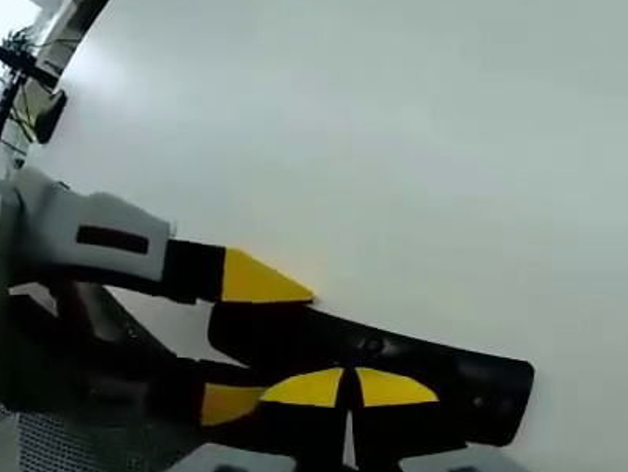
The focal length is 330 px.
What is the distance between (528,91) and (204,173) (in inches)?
7.83

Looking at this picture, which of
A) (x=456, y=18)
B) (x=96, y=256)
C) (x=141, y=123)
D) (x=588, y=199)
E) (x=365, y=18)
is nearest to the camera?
(x=96, y=256)

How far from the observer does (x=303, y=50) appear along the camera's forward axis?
195mm

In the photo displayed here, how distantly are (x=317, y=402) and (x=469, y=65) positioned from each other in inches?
6.70

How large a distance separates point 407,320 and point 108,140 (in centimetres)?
33.3

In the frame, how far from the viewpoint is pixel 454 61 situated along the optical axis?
0.148 metres

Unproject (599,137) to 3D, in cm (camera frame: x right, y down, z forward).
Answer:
(13.5, -4.6, 10.9)

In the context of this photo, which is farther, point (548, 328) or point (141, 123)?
point (141, 123)

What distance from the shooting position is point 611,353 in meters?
0.093

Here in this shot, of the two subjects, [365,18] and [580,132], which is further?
[365,18]

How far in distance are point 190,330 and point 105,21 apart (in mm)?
676

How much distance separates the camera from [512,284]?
120 millimetres

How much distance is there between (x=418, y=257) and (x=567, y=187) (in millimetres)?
78

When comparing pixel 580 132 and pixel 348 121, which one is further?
pixel 348 121

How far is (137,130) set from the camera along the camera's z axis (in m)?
0.266

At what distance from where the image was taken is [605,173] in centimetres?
10.6

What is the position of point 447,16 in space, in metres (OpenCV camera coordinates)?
(0.077, -0.132, 0.155)

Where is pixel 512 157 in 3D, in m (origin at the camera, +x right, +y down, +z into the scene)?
(0.090, -0.035, 0.128)

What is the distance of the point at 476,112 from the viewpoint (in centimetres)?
13.9

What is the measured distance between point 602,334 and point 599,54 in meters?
0.151

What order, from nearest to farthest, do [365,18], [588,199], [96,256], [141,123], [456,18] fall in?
[96,256], [588,199], [456,18], [365,18], [141,123]

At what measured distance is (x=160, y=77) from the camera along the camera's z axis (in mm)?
272

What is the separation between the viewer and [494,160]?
13.2 cm
